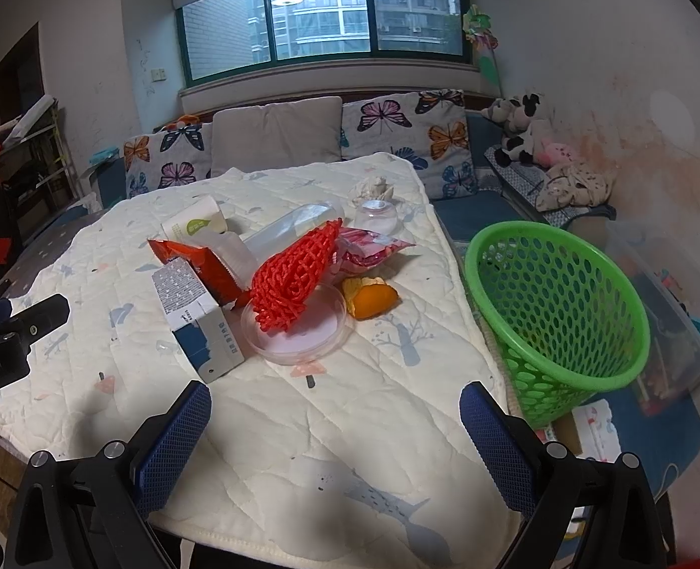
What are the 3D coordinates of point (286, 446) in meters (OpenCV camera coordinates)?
(-0.043, 0.111, 0.187)

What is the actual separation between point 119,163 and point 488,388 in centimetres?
187.6

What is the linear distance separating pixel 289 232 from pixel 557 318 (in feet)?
1.447

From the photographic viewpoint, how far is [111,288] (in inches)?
13.99

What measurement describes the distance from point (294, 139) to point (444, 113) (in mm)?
642

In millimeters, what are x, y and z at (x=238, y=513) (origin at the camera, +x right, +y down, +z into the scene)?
(-70, 145, 147)

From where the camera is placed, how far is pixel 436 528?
0.453 ft

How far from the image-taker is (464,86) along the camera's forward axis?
5.536 feet

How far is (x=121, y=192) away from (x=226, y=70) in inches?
45.82

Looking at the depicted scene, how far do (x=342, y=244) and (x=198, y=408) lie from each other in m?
0.208

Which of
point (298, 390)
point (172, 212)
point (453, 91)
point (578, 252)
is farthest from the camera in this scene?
point (453, 91)

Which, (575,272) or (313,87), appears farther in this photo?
(313,87)

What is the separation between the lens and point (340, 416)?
0.675 feet

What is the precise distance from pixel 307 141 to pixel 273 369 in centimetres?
114.2

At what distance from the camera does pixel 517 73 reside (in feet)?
3.667

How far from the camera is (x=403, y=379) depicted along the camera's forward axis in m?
0.228

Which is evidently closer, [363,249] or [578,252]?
[363,249]

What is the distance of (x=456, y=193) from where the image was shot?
1.243 metres

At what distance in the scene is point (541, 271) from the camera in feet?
1.380

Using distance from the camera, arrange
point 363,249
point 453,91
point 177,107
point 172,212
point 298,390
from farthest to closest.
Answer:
point 177,107
point 453,91
point 172,212
point 363,249
point 298,390

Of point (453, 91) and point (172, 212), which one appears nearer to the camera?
point (172, 212)

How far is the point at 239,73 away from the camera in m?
1.695

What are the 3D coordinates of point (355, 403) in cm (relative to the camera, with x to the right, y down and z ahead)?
(0.5, 8.6, 21.4)
